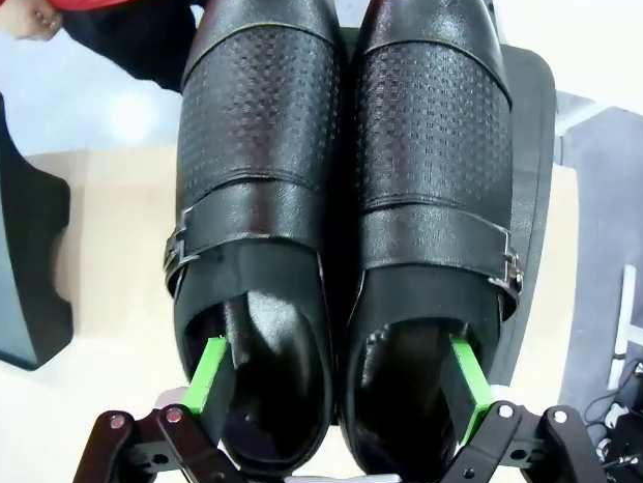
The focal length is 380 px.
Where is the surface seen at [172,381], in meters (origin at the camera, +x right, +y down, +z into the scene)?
(-0.138, 0.129, 0.312)

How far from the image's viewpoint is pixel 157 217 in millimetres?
315

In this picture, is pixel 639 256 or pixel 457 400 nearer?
pixel 457 400

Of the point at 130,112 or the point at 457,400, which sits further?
the point at 130,112

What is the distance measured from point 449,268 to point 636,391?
172.5 cm

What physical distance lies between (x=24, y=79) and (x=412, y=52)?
179.5cm

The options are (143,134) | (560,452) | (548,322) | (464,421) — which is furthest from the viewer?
(143,134)

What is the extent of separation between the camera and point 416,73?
0.449 ft

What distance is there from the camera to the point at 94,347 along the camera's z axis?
319mm

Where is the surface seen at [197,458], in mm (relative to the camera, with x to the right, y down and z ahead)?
(-29, 50, 73)

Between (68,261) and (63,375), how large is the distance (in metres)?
0.128

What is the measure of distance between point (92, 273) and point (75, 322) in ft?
0.196

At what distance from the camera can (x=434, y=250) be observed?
11.3 cm

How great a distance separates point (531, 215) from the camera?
0.211m

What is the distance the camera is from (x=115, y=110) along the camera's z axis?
1.080 metres

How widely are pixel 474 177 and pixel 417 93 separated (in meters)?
0.040

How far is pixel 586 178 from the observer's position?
112.3cm

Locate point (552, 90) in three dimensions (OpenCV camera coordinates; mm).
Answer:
(155, -102, 205)

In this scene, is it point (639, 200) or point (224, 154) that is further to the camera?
point (639, 200)

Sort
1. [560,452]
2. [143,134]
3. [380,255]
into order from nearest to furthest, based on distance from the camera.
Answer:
[560,452] < [380,255] < [143,134]

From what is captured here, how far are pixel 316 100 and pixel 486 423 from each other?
12.6 cm

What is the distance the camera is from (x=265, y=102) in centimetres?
13.4

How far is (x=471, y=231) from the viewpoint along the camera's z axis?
0.116m
